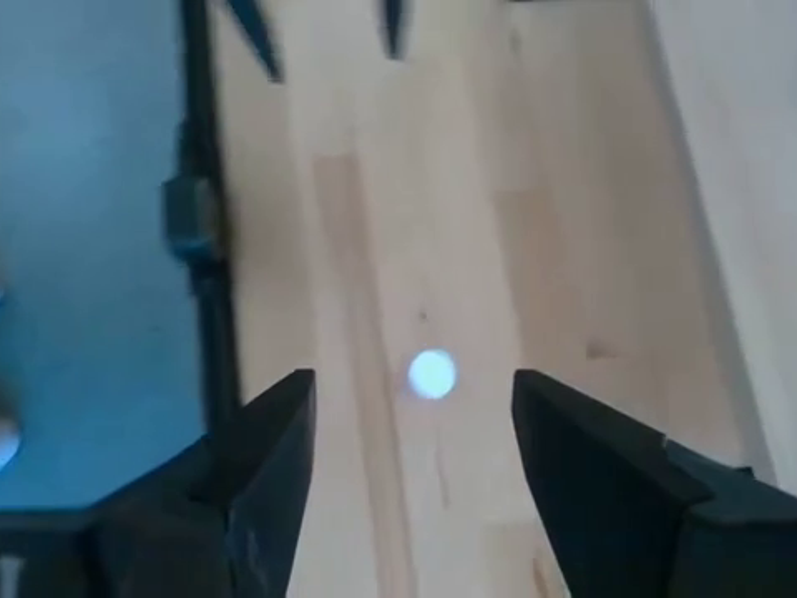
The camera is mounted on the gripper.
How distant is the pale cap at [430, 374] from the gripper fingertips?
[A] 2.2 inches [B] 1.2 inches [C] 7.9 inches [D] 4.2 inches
C
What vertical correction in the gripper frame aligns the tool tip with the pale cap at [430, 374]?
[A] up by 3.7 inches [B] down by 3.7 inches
B
